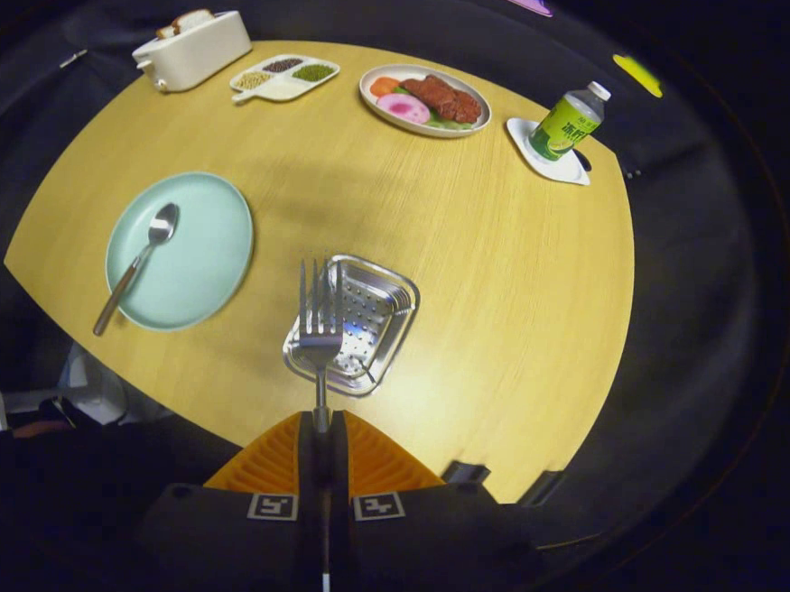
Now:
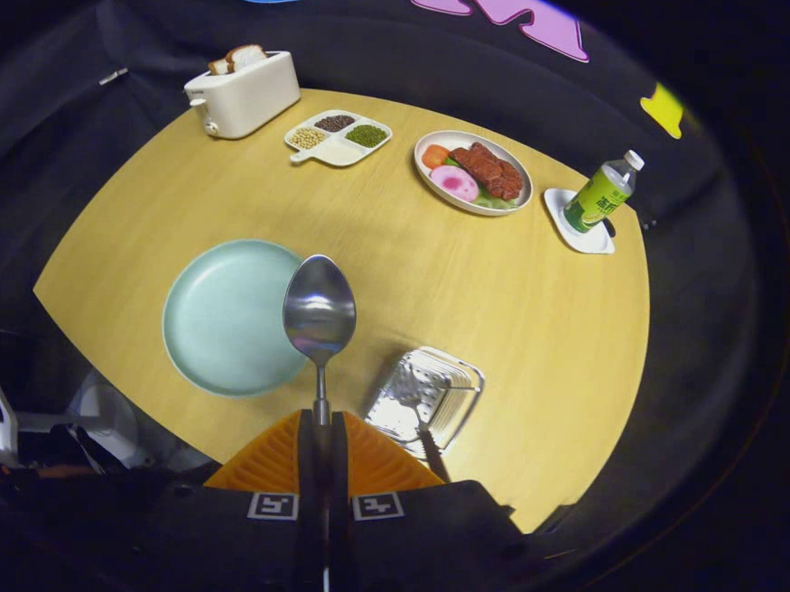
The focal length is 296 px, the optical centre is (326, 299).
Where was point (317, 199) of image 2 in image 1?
[258, 132]
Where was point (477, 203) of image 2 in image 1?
[427, 125]
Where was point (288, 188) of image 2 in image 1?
[230, 125]
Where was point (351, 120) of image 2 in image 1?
[299, 61]
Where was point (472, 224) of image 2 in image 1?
[423, 145]
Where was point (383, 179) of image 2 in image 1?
[327, 108]
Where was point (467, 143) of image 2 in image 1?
[419, 75]
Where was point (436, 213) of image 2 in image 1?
[383, 136]
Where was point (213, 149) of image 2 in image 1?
[163, 103]
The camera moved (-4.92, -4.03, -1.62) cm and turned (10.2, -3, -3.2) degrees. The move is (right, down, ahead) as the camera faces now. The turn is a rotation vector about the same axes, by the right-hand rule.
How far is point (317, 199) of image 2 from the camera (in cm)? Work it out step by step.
In image 1: (258, 132)
Lens distortion: too large to triangulate
Estimated depth ≈ 40.4 cm
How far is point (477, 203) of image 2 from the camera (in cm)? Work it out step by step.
In image 1: (427, 125)
Lens distortion: too large to triangulate
Estimated depth ≈ 36.5 cm
